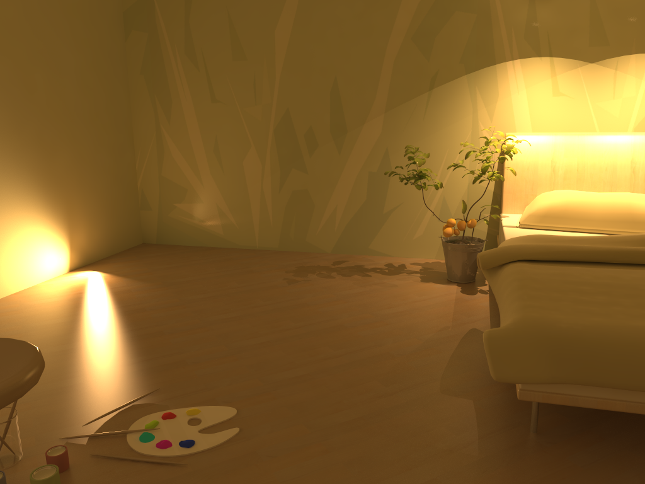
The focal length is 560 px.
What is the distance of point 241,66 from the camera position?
4.09 metres

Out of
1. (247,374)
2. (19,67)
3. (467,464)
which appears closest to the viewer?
(467,464)

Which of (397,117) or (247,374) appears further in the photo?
(397,117)

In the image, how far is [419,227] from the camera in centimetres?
400

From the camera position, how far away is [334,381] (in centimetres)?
220

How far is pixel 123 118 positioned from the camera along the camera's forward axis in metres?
4.32

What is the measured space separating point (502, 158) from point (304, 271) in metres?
1.45

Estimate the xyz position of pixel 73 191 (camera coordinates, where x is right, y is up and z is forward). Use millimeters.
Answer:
(-1703, 347, 3818)

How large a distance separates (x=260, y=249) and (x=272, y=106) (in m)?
1.10

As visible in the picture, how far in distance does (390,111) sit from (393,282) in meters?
1.22

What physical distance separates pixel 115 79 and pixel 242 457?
338 centimetres

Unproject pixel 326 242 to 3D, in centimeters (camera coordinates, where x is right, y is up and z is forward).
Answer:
(3, -1, 421)

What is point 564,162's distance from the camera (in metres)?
3.53

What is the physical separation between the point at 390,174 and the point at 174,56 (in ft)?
6.45

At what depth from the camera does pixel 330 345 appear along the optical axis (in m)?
2.55

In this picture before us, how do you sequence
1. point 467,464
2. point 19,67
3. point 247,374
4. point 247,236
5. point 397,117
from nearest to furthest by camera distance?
point 467,464 < point 247,374 < point 19,67 < point 397,117 < point 247,236

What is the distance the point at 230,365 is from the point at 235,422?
462mm

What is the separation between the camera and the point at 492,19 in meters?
3.58

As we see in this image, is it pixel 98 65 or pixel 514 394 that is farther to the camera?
pixel 98 65

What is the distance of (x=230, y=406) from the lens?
2029 mm

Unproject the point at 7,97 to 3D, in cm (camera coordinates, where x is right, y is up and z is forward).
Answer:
(-183, 84, 325)

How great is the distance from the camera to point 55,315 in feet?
9.78

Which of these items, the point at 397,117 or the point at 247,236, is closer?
the point at 397,117
